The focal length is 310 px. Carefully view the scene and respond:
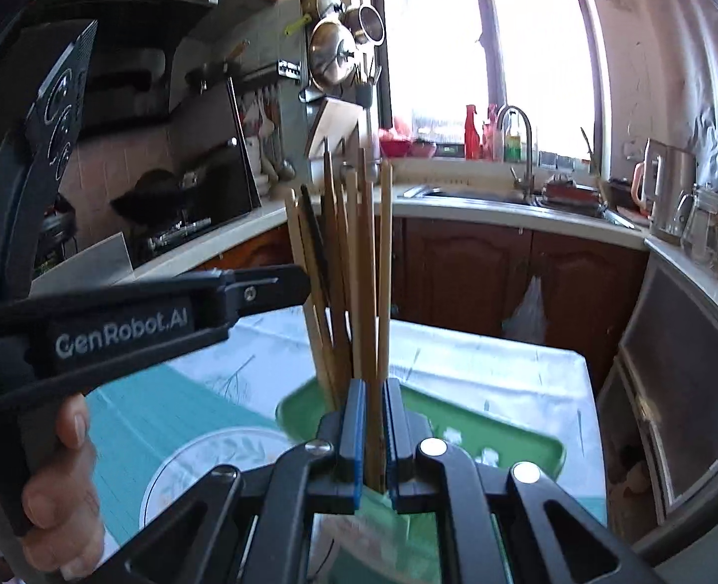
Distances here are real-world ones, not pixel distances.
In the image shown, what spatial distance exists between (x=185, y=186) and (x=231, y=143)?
202 mm

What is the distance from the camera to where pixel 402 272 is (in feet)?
2.98

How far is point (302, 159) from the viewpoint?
1.07 meters

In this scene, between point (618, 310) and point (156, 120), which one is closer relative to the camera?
point (618, 310)

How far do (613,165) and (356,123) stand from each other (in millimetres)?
1141

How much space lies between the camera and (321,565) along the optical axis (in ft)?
0.53

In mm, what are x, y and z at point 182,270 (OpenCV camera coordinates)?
(-380, -50, 579)

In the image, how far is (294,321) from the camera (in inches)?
19.54

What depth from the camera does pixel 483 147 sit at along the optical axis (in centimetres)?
116.9

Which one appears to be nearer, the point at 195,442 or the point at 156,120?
the point at 195,442

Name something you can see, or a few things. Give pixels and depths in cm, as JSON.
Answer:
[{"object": "green tray", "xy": [521, 443], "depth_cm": 11.6}, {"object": "white plate", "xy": [197, 463], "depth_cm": 24.8}]

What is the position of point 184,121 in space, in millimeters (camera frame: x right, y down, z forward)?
(-629, -619, 842)

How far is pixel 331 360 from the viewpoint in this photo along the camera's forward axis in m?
0.15

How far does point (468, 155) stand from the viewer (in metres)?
1.19

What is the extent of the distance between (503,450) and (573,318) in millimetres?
833

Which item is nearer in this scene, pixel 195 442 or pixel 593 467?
pixel 593 467

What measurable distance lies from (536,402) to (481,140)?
48.39 inches

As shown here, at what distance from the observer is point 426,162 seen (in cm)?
124.6
